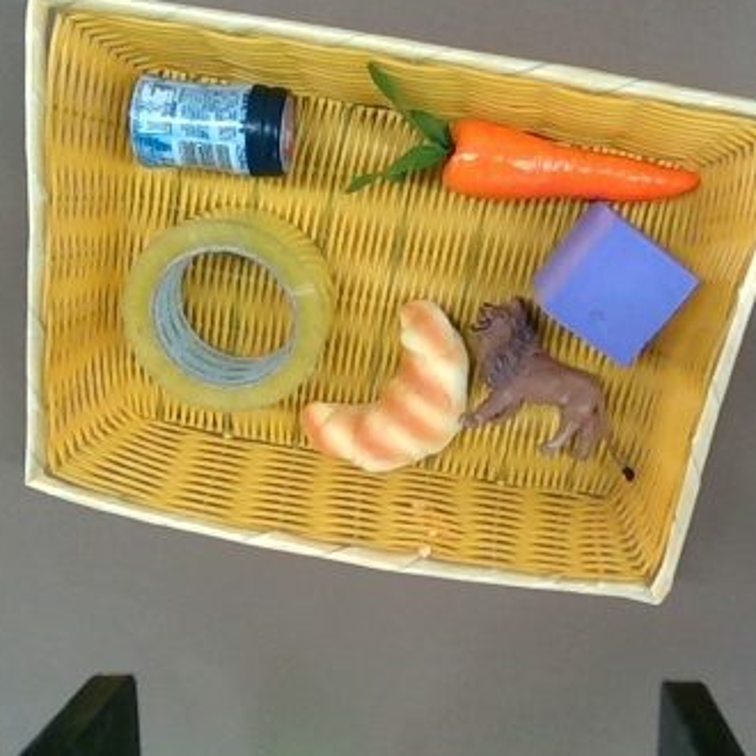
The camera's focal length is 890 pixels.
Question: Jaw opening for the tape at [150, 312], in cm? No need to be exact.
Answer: 12 centimetres

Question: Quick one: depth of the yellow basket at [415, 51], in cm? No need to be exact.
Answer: 43 centimetres

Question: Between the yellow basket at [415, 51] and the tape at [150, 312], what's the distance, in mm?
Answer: 202 millimetres

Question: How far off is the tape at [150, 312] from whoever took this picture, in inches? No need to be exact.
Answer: 19 inches

